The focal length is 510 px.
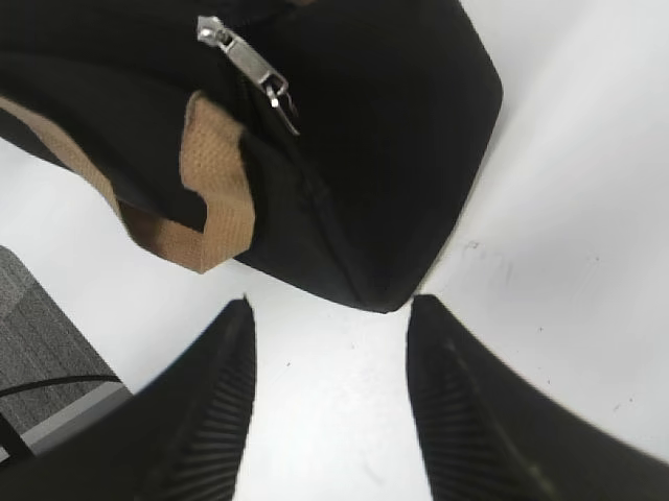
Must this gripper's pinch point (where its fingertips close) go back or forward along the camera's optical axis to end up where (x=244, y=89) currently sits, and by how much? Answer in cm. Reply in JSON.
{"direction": "forward", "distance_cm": 7.1}

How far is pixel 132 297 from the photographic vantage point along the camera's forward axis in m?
0.38

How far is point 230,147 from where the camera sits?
0.630 ft

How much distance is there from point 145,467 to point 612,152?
0.29 metres

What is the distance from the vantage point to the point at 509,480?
6.0cm

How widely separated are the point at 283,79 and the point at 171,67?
4.4 cm

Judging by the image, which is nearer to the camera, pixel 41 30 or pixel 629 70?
pixel 41 30

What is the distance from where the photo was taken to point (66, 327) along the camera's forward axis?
1.31m

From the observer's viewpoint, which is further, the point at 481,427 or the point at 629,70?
the point at 629,70

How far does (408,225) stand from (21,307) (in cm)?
141.8

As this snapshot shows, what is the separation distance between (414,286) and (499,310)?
0.05m

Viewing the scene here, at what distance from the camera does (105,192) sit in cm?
29.8

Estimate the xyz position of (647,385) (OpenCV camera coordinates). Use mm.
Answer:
(163, 81, 272)

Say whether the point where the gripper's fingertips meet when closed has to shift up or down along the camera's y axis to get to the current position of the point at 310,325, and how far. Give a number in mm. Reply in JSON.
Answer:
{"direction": "down", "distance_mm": 35}

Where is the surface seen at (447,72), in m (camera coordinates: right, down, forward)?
(0.048, -0.069, 0.222)

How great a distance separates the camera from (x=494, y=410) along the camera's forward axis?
0.07 meters

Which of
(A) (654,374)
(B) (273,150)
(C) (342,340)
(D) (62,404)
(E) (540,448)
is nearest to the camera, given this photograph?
(E) (540,448)

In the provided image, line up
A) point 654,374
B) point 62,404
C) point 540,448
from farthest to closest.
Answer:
1. point 62,404
2. point 654,374
3. point 540,448

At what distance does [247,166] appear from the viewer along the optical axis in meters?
0.20

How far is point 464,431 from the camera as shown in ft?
0.26

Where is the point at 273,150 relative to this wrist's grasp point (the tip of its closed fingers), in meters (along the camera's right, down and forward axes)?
(-0.021, -0.054, 0.059)

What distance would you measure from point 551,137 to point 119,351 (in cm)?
32.6

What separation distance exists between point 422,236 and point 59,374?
132.6 cm

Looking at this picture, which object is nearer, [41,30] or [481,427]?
[481,427]

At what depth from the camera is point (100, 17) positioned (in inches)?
7.69

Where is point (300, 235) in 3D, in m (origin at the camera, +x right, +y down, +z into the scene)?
(-0.016, 0.001, 0.218)

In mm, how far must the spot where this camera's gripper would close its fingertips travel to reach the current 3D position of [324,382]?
217
